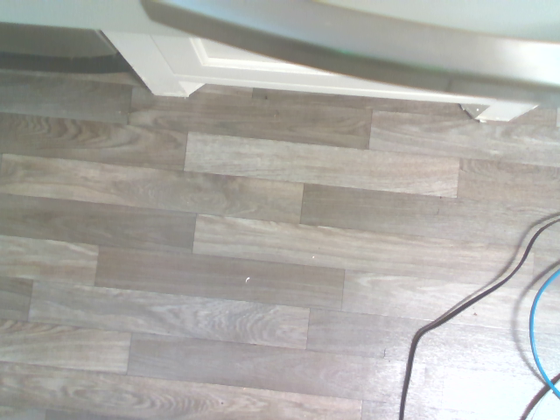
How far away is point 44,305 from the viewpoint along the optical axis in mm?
862

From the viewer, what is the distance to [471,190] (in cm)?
86.9

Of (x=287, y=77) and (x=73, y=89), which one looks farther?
(x=73, y=89)

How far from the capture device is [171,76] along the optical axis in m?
0.79

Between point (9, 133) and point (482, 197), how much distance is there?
782 millimetres

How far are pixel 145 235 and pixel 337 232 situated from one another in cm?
31.4

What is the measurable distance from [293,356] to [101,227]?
37.6 centimetres

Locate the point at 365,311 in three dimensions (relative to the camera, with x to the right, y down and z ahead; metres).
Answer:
(0.137, 0.161, 0.859)

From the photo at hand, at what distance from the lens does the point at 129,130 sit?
34.58 inches

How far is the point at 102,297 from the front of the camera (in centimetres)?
86.3

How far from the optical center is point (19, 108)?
2.892 feet

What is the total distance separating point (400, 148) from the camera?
0.87 metres

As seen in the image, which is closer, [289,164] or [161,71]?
[161,71]

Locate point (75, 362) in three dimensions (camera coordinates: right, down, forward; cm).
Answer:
(-32.8, 24.1, 85.7)

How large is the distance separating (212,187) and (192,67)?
0.20 meters

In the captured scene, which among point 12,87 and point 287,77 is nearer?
point 287,77

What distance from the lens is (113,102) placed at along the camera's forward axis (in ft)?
2.89

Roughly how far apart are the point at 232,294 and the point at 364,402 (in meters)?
0.27

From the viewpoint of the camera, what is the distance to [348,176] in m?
0.87

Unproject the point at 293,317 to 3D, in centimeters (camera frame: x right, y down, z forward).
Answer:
(2.1, 17.0, 85.9)

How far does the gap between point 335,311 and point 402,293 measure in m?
0.11
